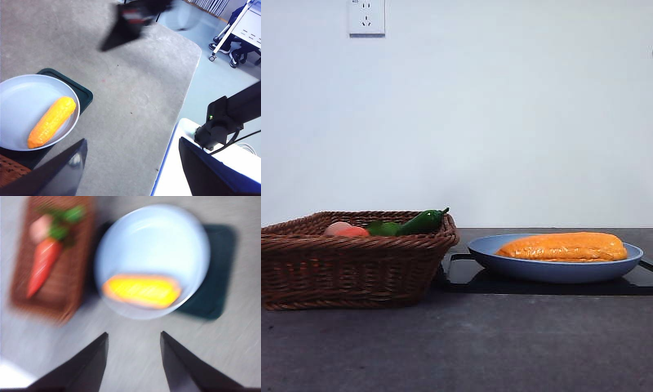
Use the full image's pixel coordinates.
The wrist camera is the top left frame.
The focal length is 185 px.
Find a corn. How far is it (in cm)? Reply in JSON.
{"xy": [52, 121], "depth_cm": 39.8}
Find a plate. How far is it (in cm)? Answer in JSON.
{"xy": [25, 98], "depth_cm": 45.6}
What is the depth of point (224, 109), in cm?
43.2
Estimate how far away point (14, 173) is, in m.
0.311
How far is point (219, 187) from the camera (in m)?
0.074
